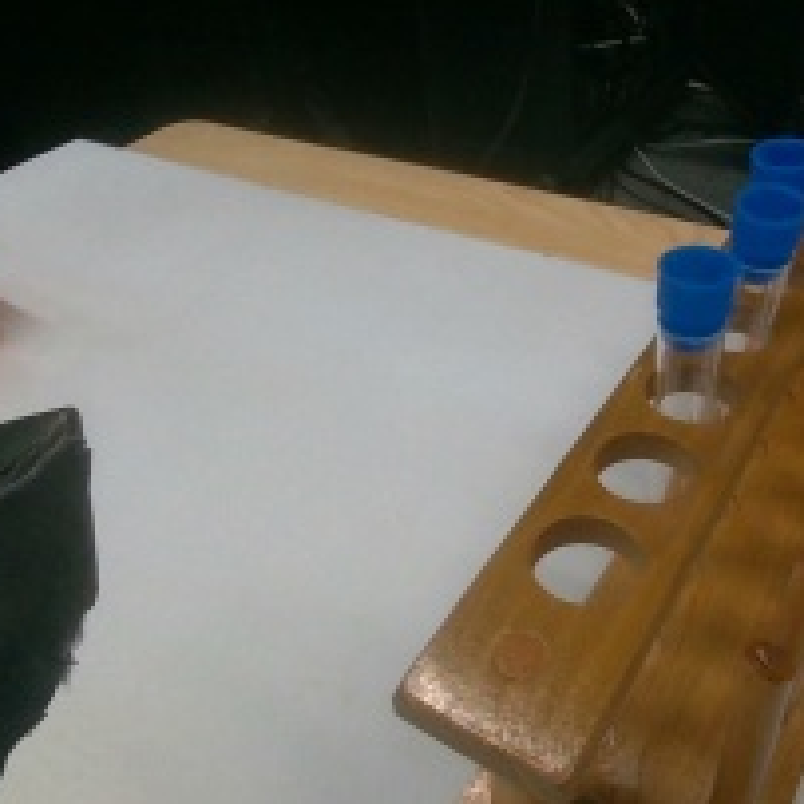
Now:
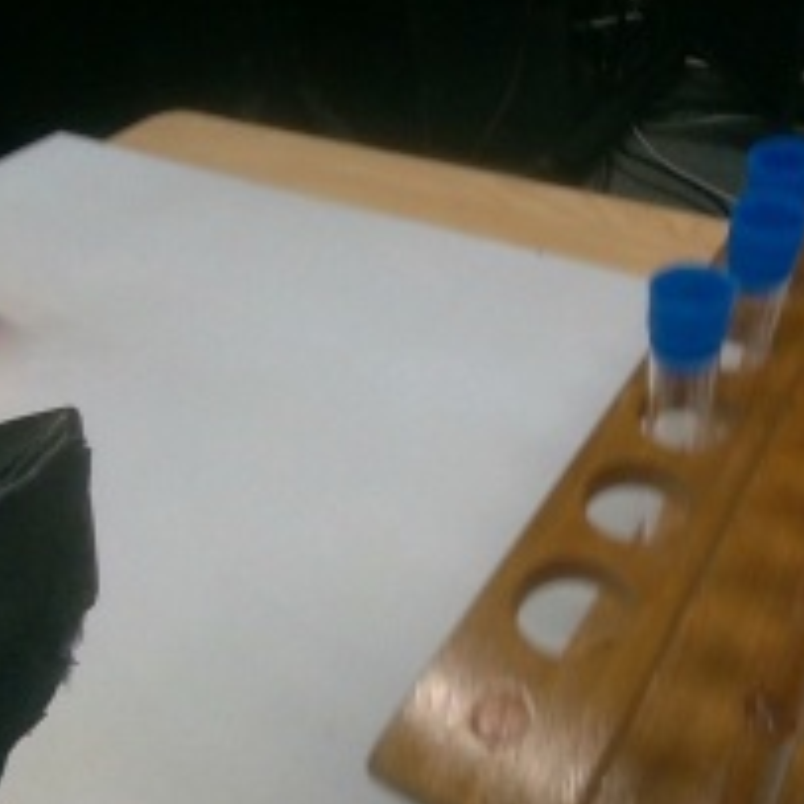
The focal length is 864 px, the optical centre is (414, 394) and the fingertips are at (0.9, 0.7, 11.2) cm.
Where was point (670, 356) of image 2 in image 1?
[678, 333]
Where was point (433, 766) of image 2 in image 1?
[455, 700]
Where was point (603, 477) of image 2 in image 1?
[614, 446]
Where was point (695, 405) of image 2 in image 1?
[699, 386]
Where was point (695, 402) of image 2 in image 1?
[699, 382]
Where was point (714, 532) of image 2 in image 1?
[718, 500]
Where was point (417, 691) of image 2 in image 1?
[440, 635]
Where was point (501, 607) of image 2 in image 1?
[518, 561]
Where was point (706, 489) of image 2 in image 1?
[711, 458]
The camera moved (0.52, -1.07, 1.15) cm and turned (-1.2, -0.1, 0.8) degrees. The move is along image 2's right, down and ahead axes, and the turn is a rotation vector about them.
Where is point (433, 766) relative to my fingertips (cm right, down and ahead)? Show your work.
Same point in image 1: (455, 700)
Lens distortion: small
Corrected for the turn = (455, 700) rotated by (1.2, 0.1, -0.8) degrees = (460, 679)
Disparity in y = 679 - 766 = -87 px
Pixels from centre = 679 - 394 = 285 px
Depth = (focal length × move down - pixels from centre × move ahead) / disparity = (864 × (-1.07) - 285 × 1.15) / (-87) = (-924.48 - 327.75) / (-87) = -1252.23 / (-87) = 14.4 cm
Right of the camera = (x - centre x) × depth / focal length = (433 - 414) × 14.4 / 864 = 0.3 cm
Down from the camera = (y - centre y) × depth / focal length = (766 - 394) × 14.4 / 864 = 6.2 cm
From the fingertips = (right, down, depth) - fingertips = (0.3, 6.2, 14.4) - (0.9, 0.7, 11.2) = (-0.6, 5.5, 3.2) cm
Between the fingers? no
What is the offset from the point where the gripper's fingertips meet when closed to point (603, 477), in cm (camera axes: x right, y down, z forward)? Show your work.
Same point in image 1: (614, 446)
Lens distortion: small
Corrected for the turn = (614, 446) rotated by (1.2, 0.1, -0.8) degrees = (616, 425)
Disparity in y = 425 - 477 = -52 px
Pixels from centre = 425 - 394 = 31 px
Depth = (focal length × move down - pixels from centre × move ahead) / disparity = (864 × (-1.07) - 31 × 1.15) / (-52) = (-924.48 - 35.65) / (-52) = -960.13 / (-52) = 18.5 cm
Right of the camera = (x - centre x) × depth / focal length = (603 - 414) × 18.5 / 864 = 4.0 cm
Down from the camera = (y - centre y) × depth / focal length = (477 - 394) × 18.5 / 864 = 1.8 cm
From the fingertips = (right, down, depth) - fingertips = (4.0, 1.8, 18.5) - (0.9, 0.7, 11.2) = (3.1, 1.1, 7.3) cm
Between the fingers? no
